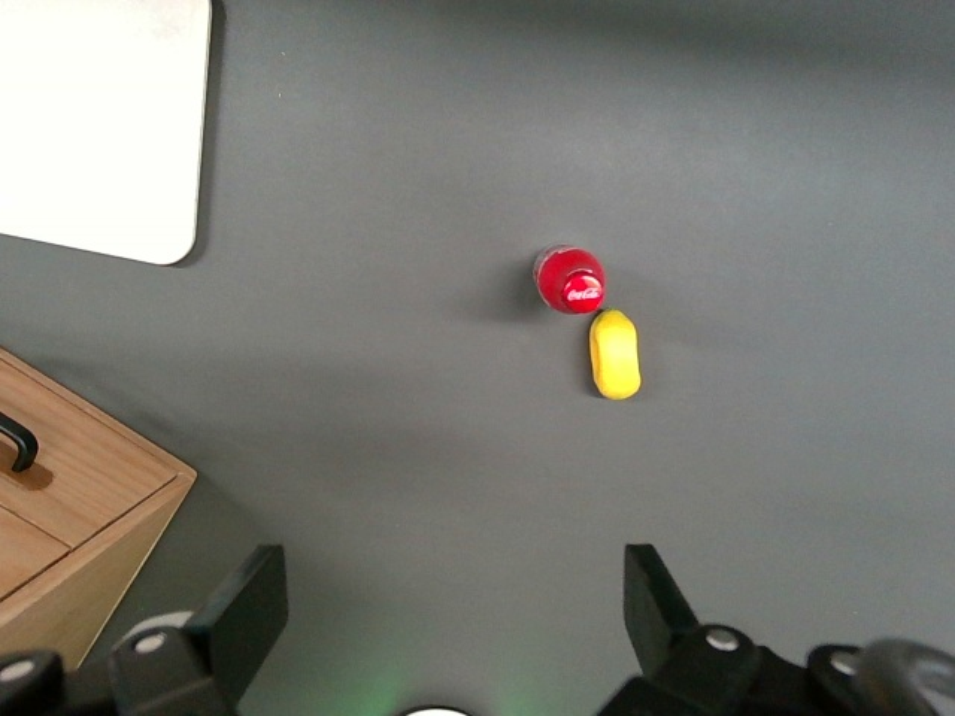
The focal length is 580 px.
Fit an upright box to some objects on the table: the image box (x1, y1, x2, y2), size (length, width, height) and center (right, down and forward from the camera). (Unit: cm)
1. red Coca-Cola bottle: [533, 245, 606, 313]; [4.5, 3.9, 17.8]; [6.8, -6.9, 46.1] cm

